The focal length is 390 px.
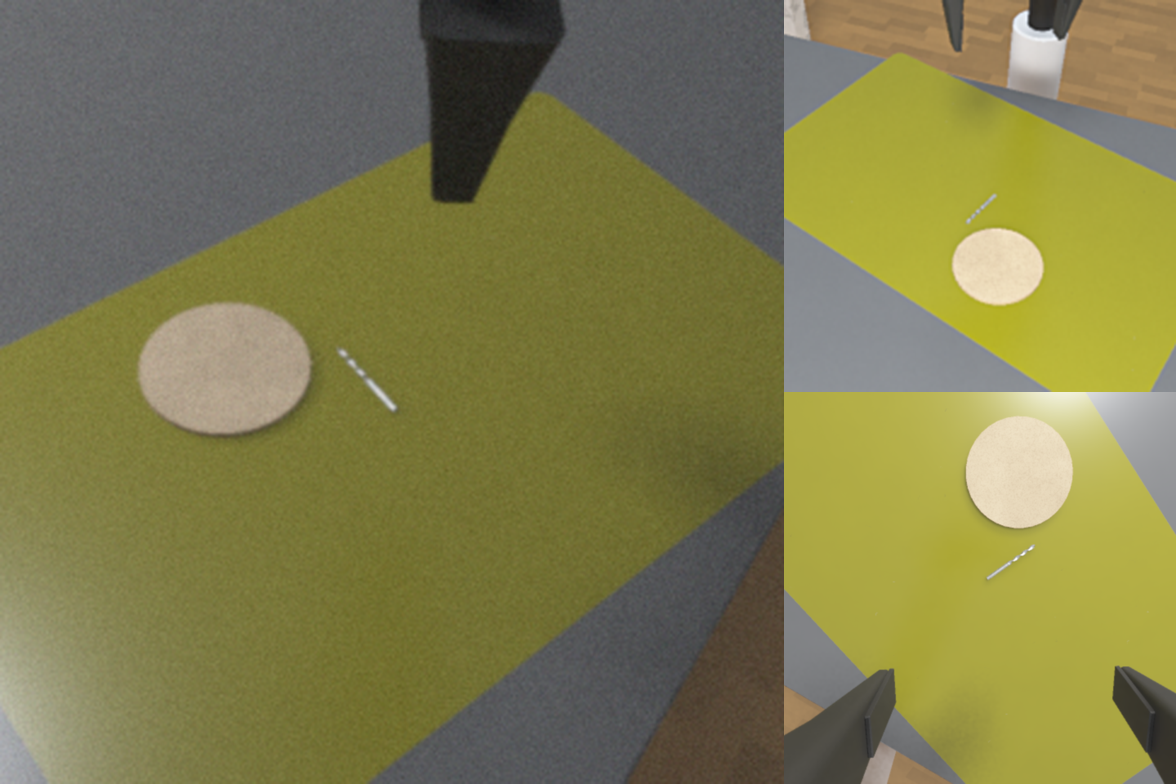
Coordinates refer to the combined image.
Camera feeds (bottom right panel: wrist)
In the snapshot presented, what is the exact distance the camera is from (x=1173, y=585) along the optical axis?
40.2 cm

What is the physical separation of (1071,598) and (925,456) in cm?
20.0

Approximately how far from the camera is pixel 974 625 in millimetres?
404

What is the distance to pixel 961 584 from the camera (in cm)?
39.5

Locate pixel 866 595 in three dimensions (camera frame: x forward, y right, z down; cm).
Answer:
(39.4, -11.3, 0.7)

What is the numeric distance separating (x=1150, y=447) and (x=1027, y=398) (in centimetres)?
12.7

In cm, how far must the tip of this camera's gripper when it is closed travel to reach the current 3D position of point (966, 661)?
23.5

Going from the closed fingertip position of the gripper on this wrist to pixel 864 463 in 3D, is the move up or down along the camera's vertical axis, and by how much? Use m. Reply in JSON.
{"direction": "up", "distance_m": 0.160}

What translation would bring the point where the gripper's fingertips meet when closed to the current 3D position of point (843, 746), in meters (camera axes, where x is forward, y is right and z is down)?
(-0.061, -0.053, 0.003)

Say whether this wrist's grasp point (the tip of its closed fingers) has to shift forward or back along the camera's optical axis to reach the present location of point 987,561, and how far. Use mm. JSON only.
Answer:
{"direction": "forward", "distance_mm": 209}

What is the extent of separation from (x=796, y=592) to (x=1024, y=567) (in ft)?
0.739

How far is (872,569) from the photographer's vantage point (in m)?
0.389

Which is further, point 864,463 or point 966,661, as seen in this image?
point 966,661

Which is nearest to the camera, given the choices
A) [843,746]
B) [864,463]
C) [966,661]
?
[843,746]

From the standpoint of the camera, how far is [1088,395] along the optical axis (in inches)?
14.21

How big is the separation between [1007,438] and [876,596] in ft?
0.647

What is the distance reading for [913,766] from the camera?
131.3 centimetres

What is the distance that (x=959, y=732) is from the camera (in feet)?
1.410

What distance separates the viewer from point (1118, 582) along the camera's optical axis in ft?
1.311

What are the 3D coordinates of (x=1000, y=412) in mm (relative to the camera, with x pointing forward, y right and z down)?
(361, 19, -161)

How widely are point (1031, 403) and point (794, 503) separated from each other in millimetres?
239

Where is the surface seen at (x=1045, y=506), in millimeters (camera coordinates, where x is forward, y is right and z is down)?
(377, 63, -78)

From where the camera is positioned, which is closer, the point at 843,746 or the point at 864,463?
the point at 843,746

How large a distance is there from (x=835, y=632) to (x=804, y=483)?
146 millimetres

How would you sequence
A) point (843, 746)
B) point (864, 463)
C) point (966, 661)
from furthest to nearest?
point (966, 661) > point (864, 463) > point (843, 746)

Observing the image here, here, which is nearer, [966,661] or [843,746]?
[843,746]

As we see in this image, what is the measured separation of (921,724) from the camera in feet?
1.398
